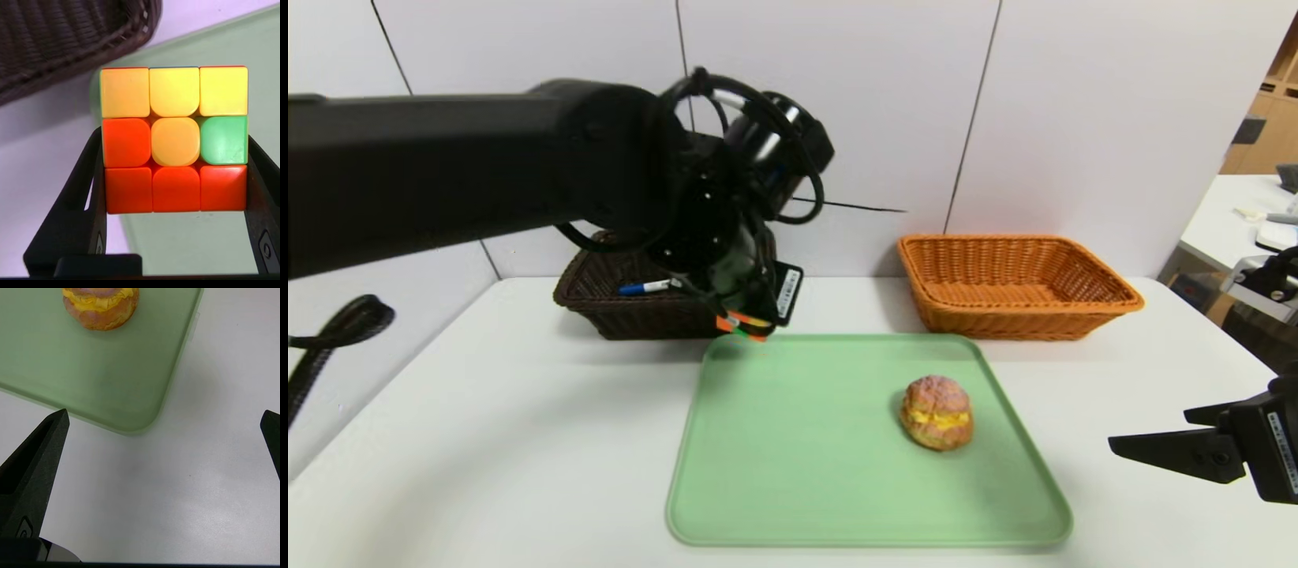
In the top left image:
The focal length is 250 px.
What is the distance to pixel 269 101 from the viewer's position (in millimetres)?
243

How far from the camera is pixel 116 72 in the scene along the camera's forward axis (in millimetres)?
105

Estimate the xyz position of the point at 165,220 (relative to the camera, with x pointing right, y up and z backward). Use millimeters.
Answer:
(27, -86, -263)

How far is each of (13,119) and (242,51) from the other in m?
0.263

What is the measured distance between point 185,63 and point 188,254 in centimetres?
20.0

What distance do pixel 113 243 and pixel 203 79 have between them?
0.750 feet

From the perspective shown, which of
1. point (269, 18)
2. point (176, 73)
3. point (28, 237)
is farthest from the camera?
point (28, 237)

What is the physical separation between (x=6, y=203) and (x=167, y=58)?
0.248 metres

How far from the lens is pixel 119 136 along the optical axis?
0.353 ft

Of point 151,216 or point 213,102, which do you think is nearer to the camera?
point 213,102

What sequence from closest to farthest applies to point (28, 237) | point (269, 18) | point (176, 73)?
point (176, 73) < point (269, 18) < point (28, 237)

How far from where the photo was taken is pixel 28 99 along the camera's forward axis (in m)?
0.294

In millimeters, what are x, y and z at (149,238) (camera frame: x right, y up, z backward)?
(10, -105, -267)

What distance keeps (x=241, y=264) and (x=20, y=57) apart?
31.8cm

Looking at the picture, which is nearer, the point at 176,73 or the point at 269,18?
the point at 176,73

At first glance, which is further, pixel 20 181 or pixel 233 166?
pixel 20 181

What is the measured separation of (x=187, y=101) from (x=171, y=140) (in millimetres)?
18

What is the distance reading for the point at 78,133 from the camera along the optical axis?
28.3 cm

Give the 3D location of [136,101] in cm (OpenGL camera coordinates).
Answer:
(-0.1, 1.6, -10.6)

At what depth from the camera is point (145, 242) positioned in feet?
0.877

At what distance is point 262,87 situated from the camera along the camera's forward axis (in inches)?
9.61

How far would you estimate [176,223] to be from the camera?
10.29 inches

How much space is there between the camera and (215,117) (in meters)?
0.106
